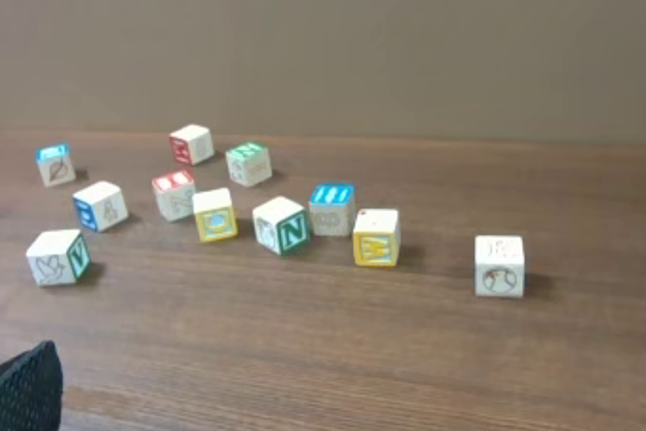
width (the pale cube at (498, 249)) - 3.0 cm
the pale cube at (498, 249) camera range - 39.8 cm
